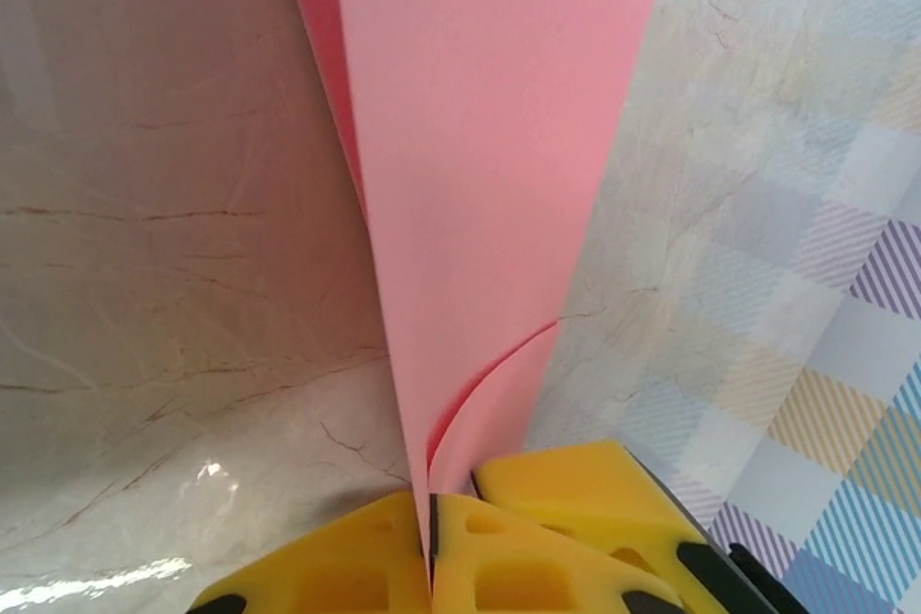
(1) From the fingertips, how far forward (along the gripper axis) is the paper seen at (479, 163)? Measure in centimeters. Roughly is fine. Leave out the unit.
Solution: 5
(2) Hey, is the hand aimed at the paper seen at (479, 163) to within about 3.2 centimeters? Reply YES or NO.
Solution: NO.
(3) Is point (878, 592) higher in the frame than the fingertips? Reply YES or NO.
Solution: NO.
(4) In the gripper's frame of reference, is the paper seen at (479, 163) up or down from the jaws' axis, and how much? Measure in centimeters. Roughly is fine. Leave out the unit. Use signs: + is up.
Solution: 5
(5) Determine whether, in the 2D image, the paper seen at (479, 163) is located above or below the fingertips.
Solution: Above.
